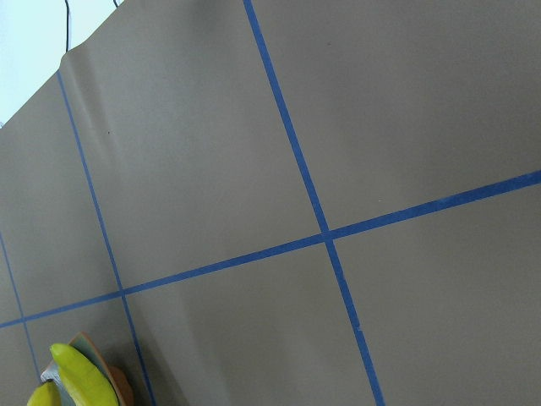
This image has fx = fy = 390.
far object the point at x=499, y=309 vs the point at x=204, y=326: The point at x=204, y=326
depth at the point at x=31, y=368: 88.9 centimeters
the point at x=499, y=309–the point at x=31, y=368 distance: 97.2 centimeters
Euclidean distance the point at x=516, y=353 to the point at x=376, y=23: 32.1 centimeters
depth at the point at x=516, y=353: 33.5 centimeters
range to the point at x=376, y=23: 36.6 centimeters
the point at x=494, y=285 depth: 33.8 centimeters
